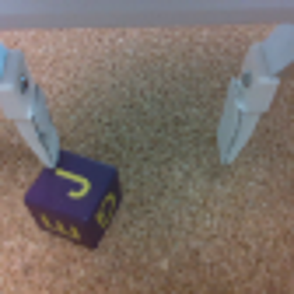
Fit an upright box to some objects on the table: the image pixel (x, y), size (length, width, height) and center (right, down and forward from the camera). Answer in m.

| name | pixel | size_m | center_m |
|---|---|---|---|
| purple letter cube | [78, 197] | [0.036, 0.035, 0.035] | [-0.036, 0.029, 0.197] |

